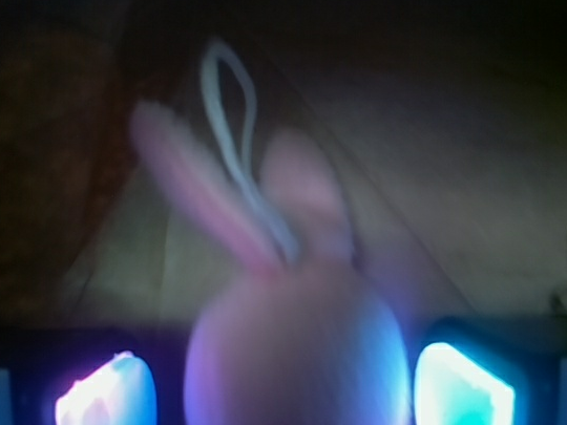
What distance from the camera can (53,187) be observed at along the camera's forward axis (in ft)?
0.293

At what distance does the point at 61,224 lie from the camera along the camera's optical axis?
89mm

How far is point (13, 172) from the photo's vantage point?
90mm

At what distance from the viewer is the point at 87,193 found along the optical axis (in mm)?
89

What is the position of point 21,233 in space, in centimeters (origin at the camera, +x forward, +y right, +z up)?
(8.9, -7.2, -0.6)

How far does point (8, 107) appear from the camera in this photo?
0.091 meters

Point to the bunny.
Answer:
(292, 375)

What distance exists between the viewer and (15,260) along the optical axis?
89 millimetres

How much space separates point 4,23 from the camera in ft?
0.303

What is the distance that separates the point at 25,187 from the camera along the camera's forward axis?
9.0 cm

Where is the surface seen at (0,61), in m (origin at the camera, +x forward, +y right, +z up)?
(0.093, -0.083, 0.045)
